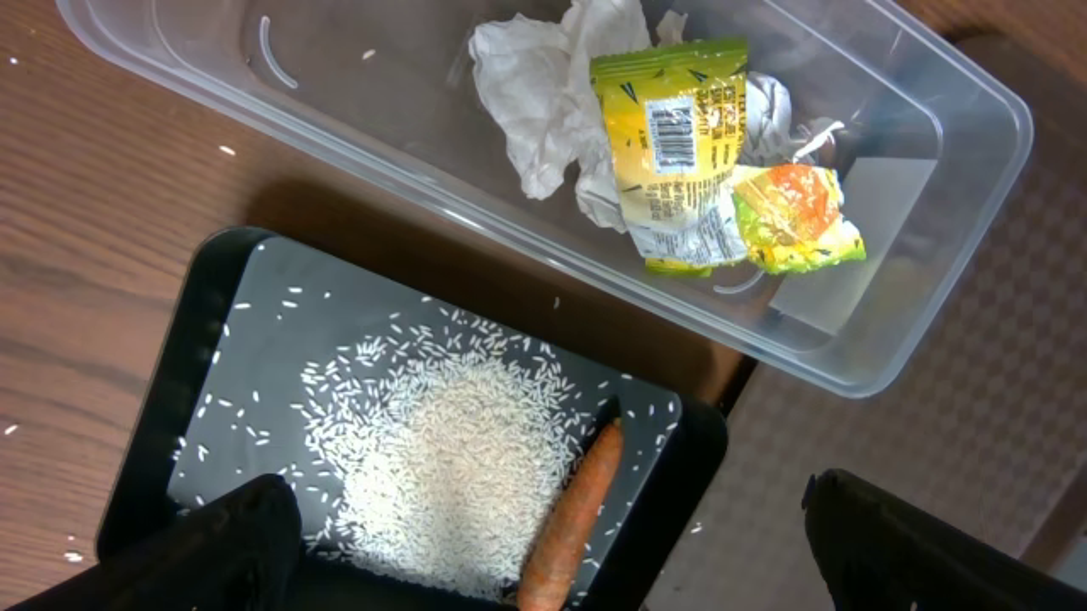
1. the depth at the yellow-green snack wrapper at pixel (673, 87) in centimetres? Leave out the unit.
20.3
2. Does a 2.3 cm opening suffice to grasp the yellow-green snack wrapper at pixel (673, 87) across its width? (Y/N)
N
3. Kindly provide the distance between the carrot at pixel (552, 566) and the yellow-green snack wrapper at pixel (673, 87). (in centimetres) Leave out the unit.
25.7
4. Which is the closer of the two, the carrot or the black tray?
black tray
